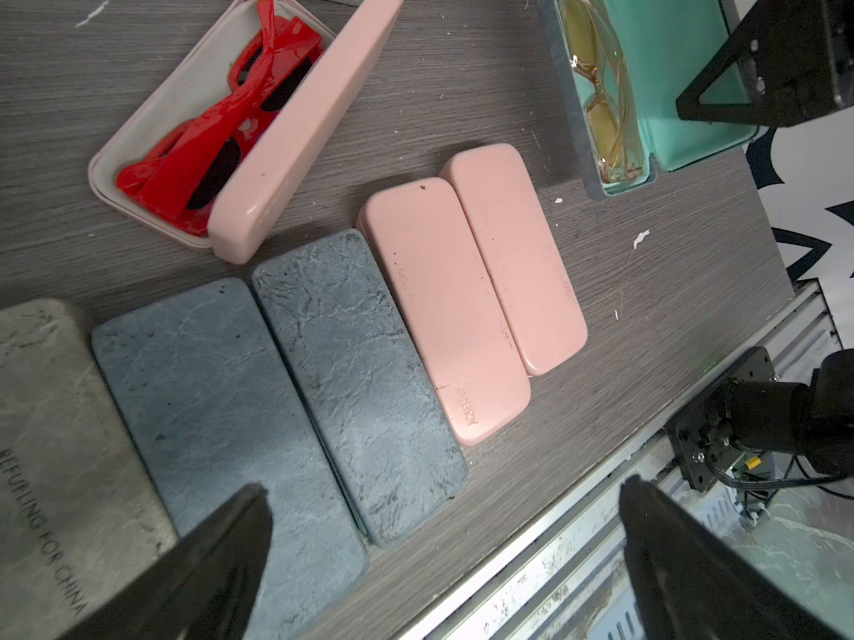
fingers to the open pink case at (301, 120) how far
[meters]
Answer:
0.154 meters
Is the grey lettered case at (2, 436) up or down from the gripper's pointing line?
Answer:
down
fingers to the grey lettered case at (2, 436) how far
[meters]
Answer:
0.172 meters
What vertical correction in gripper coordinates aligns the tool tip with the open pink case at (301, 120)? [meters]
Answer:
up: 0.078 meters
